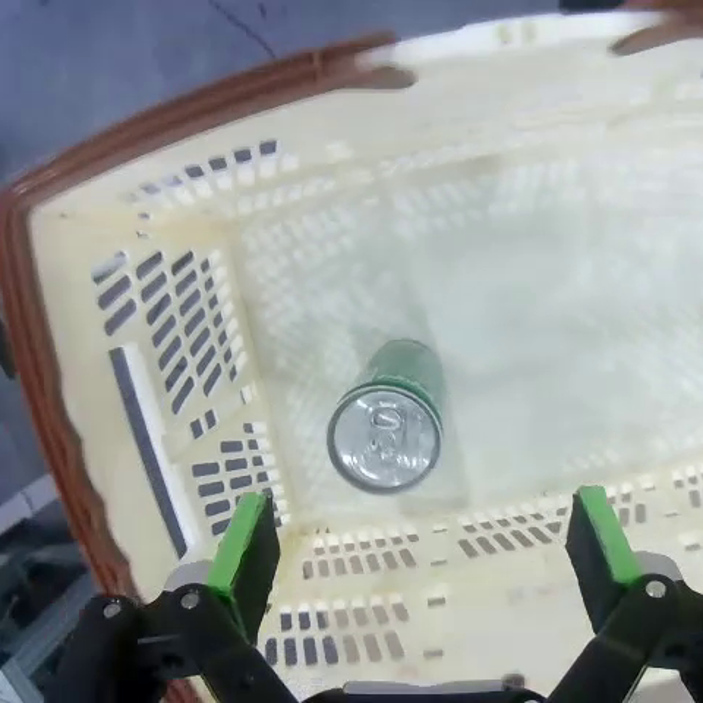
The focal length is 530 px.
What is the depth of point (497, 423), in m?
0.355
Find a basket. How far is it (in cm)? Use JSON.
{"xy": [605, 208], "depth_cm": 31.8}
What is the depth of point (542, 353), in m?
0.342
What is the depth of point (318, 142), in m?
0.202
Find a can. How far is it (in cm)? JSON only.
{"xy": [384, 428], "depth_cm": 23.0}
